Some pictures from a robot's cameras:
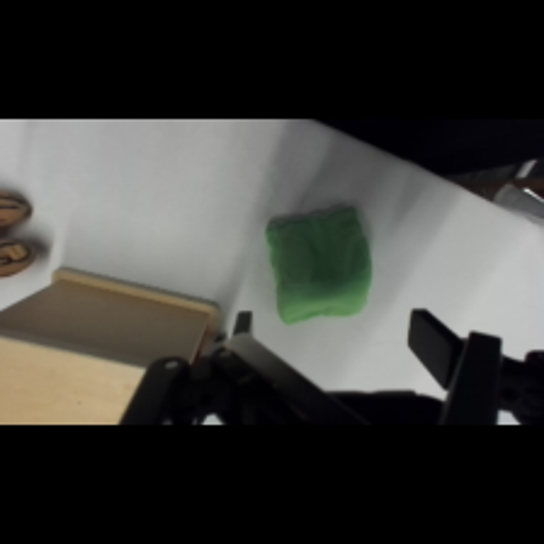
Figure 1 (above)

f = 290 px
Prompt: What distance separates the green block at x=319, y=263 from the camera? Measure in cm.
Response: 22.9 cm

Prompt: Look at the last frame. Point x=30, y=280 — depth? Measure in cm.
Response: 26.7 cm

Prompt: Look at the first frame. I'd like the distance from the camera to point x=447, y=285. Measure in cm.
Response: 27.8 cm

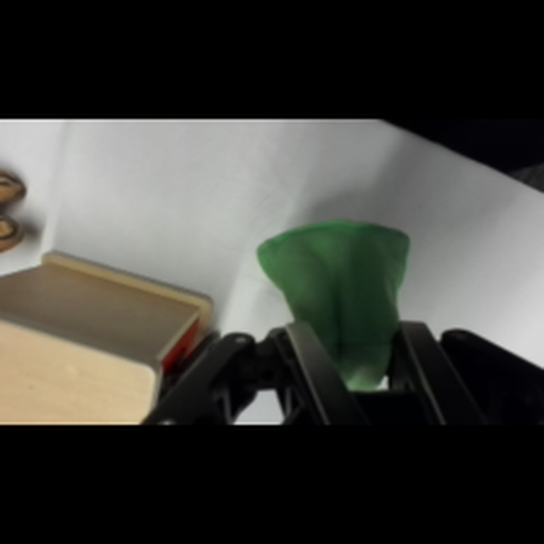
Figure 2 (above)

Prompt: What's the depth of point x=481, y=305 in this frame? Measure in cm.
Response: 23.4 cm

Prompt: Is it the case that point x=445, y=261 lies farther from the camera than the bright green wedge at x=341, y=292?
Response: yes

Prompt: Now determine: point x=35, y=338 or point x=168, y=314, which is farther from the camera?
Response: point x=168, y=314

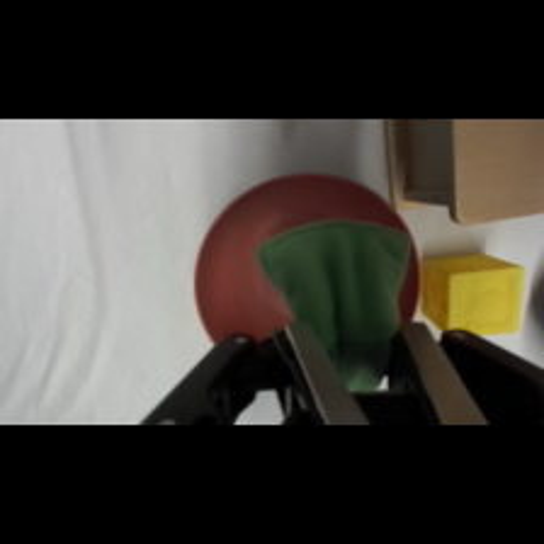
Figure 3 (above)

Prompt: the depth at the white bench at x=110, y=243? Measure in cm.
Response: 28.2 cm

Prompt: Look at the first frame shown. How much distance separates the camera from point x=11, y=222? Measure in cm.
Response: 23.6 cm

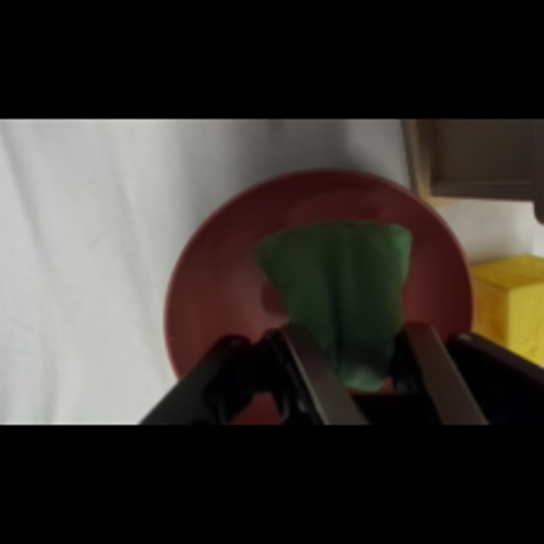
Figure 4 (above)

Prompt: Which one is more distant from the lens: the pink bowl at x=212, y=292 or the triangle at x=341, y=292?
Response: the pink bowl

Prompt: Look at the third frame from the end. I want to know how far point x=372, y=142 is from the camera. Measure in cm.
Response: 21.2 cm

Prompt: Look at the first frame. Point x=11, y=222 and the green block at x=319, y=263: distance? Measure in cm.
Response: 24.9 cm

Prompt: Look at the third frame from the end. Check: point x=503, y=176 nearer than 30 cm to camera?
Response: yes

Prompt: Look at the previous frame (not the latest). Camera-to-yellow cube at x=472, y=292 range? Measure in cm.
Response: 23.4 cm

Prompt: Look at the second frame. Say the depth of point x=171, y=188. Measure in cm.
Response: 23.1 cm

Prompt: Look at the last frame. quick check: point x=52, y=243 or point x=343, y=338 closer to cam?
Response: point x=343, y=338

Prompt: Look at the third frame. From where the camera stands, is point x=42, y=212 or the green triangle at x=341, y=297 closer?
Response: the green triangle at x=341, y=297

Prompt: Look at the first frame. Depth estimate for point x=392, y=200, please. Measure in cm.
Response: 25.4 cm

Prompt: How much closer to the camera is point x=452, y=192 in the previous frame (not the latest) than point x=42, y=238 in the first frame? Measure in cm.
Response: 9.2 cm

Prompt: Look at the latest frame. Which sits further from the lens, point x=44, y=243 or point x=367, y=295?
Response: point x=44, y=243

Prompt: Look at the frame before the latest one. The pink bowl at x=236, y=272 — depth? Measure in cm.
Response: 26.9 cm

